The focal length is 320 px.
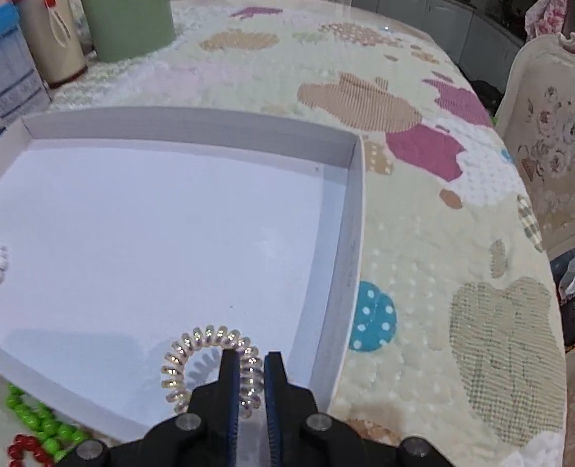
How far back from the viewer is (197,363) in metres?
0.14

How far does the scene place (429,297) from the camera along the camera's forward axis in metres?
0.18

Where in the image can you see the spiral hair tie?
(185, 352)

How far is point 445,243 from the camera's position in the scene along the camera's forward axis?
0.20m

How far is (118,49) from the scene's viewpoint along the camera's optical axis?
1.196 feet

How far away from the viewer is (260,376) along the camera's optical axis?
0.12 meters

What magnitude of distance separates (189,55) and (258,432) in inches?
17.12

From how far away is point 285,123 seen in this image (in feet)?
0.70

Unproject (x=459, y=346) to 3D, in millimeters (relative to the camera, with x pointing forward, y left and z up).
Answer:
(158, -103, -61)

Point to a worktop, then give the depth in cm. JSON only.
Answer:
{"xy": [442, 256], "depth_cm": 19.5}

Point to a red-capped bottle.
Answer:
(51, 28)

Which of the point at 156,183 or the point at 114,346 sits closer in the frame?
the point at 114,346

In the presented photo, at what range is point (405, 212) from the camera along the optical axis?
216 mm

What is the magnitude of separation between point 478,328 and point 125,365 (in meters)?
0.20

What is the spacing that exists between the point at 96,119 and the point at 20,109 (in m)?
0.17

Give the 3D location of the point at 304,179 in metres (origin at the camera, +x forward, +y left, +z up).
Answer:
(0.222, -0.013, 0.038)

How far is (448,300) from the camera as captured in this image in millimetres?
176

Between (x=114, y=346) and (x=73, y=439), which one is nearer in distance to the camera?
(x=73, y=439)

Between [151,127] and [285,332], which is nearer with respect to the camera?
[285,332]

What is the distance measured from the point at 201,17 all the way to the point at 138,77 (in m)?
0.29
